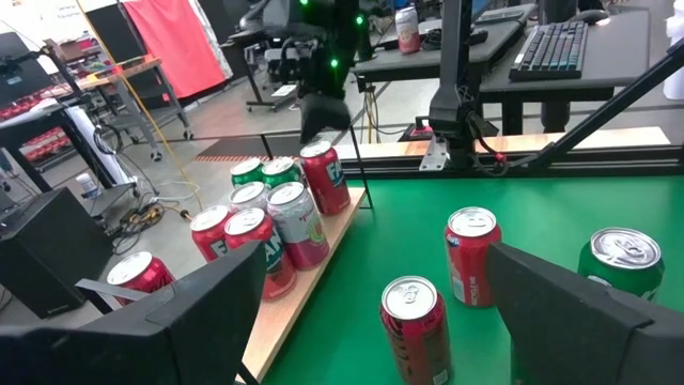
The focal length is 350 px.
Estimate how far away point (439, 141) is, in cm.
81.2
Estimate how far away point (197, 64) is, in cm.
520.8
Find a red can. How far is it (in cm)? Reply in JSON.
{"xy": [473, 230], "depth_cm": 39.5}
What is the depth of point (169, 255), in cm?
230.2
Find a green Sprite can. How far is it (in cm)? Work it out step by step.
Position in the image: (246, 171)
Endpoints: (231, 175), (261, 168)
Span in pixels = sqrt((261 - 231)^2 + (175 - 168)^2) = 31 px
Actual span ≈ 5.3 cm
Depth = focal length * actual span / span in pixels = 350 * 5.3 / 31 = 59.8 cm
